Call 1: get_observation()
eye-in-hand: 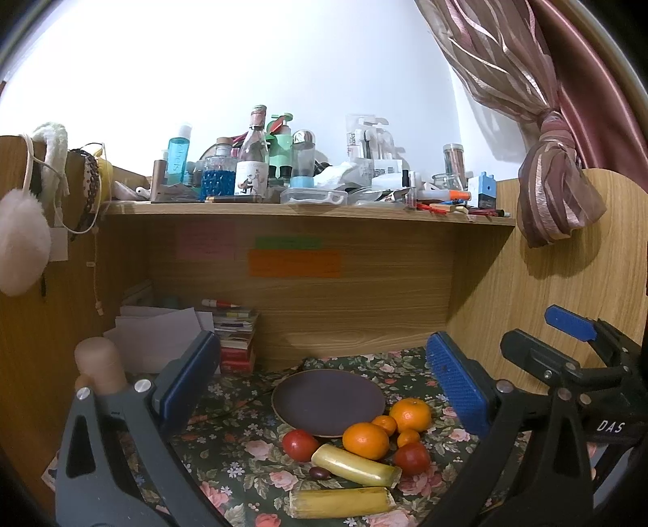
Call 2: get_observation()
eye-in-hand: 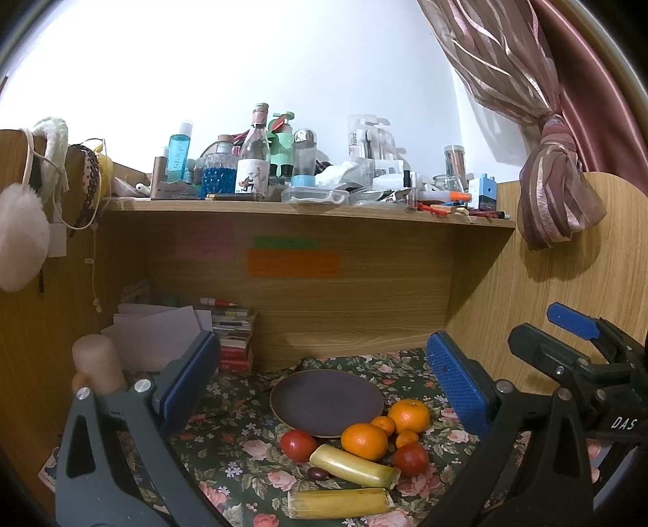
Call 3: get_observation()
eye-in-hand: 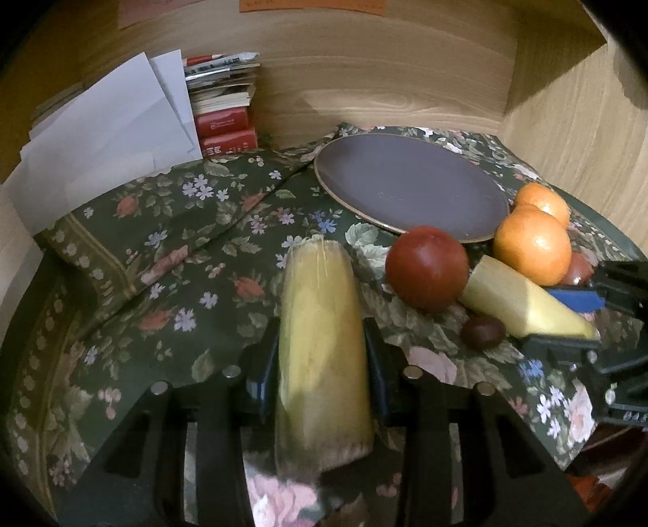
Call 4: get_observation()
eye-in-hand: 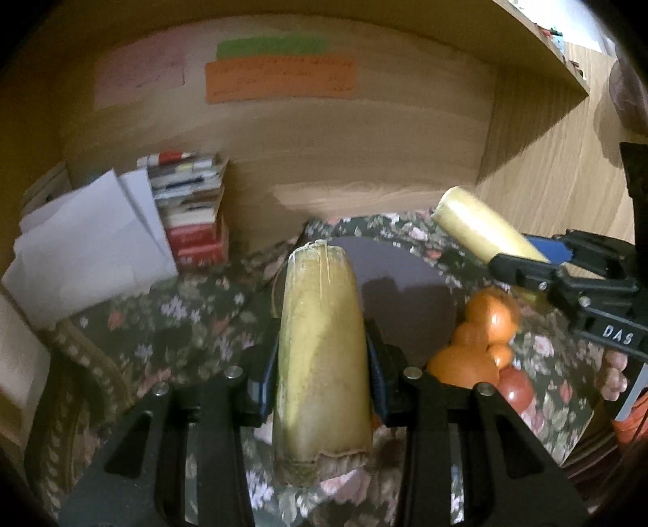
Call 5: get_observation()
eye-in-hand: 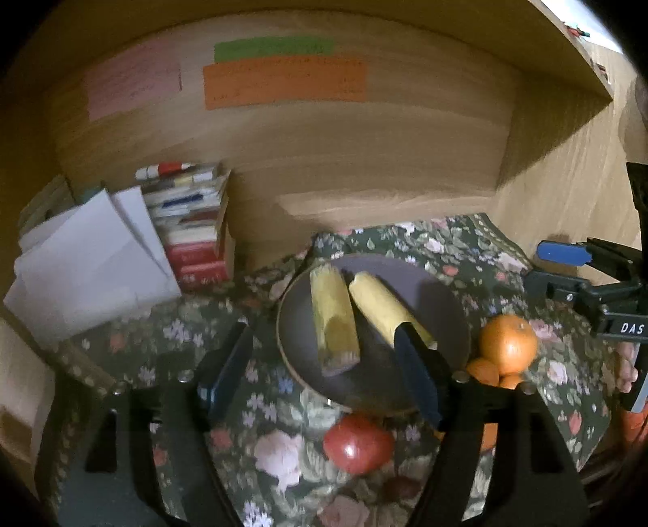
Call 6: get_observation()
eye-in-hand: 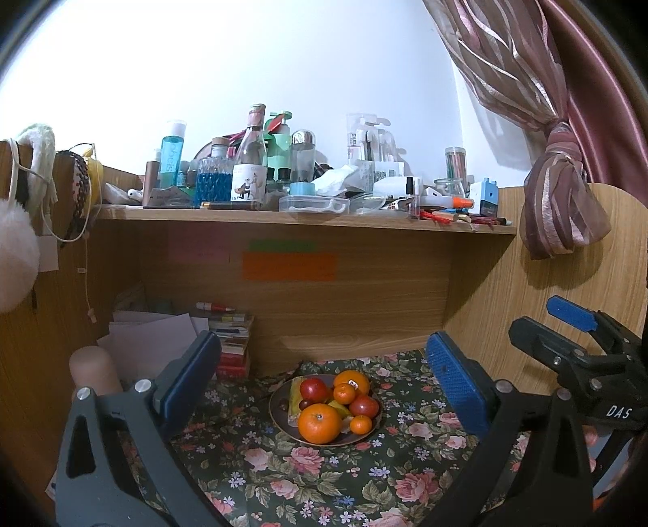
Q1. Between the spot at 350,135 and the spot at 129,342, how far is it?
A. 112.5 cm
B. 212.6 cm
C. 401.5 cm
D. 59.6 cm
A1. D

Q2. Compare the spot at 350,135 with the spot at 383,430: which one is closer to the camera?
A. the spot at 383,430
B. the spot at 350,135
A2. A

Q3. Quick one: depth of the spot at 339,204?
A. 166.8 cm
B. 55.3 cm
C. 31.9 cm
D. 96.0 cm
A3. C

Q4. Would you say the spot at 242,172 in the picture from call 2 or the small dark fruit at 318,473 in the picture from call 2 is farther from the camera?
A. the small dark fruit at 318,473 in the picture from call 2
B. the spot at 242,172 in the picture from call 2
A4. B

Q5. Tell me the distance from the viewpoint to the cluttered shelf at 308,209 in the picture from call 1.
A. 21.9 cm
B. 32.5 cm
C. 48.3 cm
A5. B

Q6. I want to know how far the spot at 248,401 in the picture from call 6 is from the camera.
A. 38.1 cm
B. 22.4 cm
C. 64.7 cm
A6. A

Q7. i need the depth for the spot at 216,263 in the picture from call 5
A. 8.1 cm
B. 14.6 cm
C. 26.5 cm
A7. C

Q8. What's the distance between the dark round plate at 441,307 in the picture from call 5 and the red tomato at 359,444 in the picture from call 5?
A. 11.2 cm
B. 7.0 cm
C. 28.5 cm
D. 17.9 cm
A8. D

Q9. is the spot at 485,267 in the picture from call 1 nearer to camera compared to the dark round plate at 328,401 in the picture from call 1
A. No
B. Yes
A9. A

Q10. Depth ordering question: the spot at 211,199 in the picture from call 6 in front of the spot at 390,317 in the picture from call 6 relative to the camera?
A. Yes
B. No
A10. A

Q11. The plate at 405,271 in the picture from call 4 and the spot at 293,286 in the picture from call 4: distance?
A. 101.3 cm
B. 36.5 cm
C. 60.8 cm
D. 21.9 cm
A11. D

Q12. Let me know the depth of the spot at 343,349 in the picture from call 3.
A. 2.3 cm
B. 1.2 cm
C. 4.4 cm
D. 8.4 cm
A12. D

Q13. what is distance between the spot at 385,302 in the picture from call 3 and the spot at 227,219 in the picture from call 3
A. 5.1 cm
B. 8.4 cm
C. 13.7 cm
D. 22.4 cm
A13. C

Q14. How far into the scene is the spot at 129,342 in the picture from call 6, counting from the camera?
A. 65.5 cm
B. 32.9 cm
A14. B

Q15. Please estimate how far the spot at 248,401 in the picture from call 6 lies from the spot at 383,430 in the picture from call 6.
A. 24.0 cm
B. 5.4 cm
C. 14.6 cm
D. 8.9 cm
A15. A

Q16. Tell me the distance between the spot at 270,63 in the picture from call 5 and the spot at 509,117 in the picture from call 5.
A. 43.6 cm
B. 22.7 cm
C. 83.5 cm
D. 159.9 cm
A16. A

